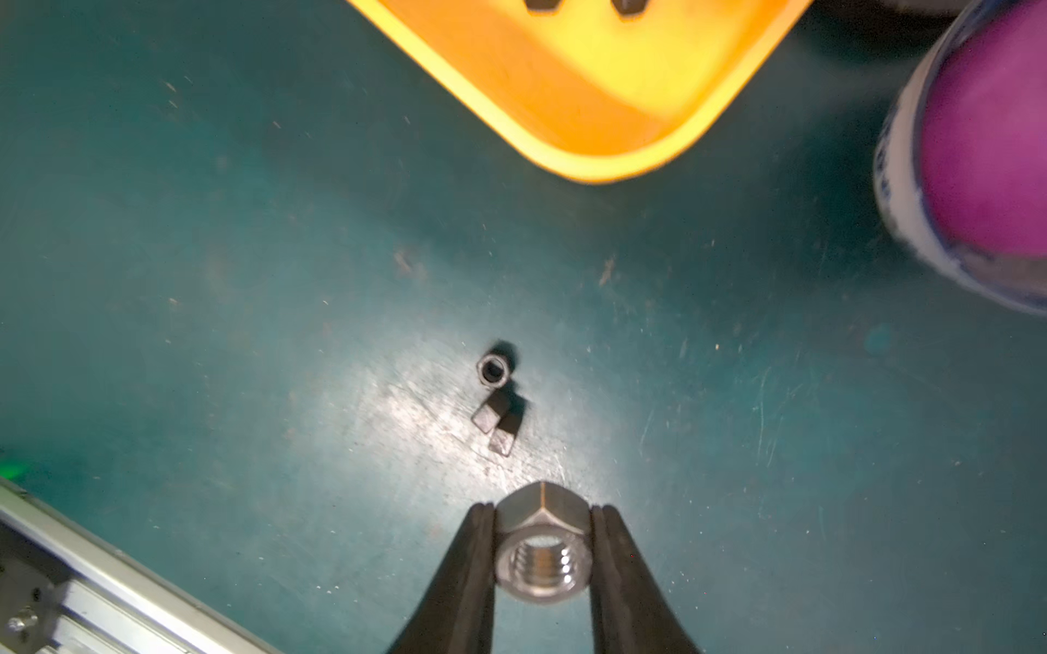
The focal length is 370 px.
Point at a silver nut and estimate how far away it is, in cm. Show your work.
Pixel: (543, 557)
Opposite edges: (497, 542), (590, 542)
Apparent size = 590 - 497 = 93 px
Actual size ≈ 2.1 cm
Distance = focal length · actual size / apparent size = 370 · 2.1 / 93 = 8.4 cm
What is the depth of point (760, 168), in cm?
18.6
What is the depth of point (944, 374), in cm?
18.4
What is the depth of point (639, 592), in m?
0.067
